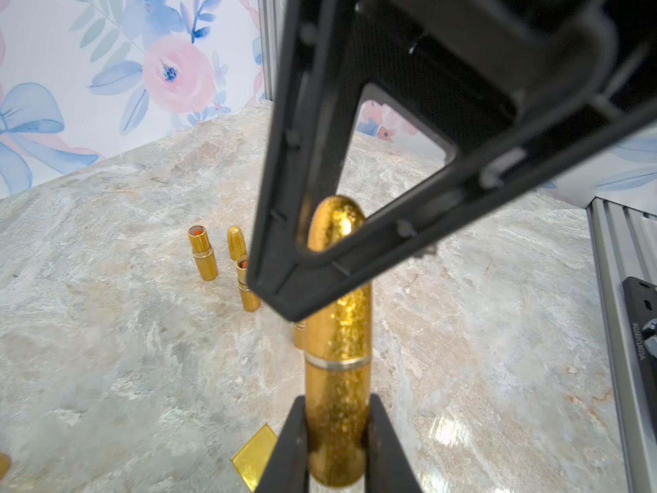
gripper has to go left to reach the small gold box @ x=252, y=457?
Yes.

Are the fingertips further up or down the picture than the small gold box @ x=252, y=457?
Up.

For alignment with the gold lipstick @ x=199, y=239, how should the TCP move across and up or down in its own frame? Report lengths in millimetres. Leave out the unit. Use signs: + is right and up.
-136, -34

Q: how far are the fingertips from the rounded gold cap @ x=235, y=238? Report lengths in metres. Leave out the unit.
0.258

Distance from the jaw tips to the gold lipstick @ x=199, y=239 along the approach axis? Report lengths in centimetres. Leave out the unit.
18.8

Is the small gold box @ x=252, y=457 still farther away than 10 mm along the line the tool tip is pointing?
Yes.

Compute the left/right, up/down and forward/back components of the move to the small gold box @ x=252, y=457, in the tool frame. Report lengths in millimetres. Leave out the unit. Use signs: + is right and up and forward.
-43, -66, 20

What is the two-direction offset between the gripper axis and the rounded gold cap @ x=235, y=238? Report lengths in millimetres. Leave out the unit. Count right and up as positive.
-115, -50

